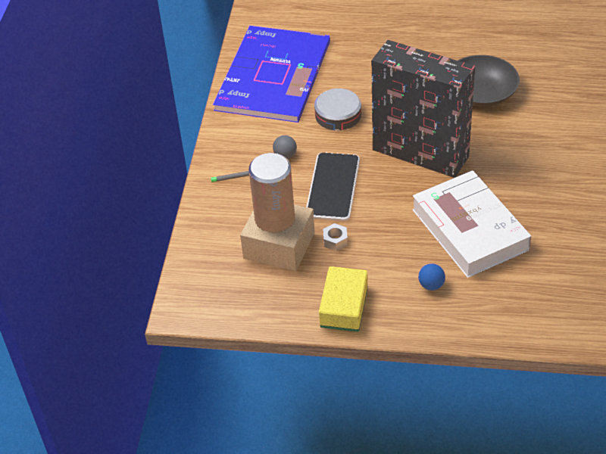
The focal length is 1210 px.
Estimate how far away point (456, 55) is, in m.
2.315
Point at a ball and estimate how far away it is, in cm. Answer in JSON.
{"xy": [285, 146], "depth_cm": 211.5}
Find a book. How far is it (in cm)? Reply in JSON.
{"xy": [273, 73], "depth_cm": 228.3}
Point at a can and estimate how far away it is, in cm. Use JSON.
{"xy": [272, 192], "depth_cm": 187.4}
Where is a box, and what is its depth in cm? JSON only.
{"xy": [279, 244], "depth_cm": 193.1}
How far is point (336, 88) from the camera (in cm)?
221.5
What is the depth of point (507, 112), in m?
2.199
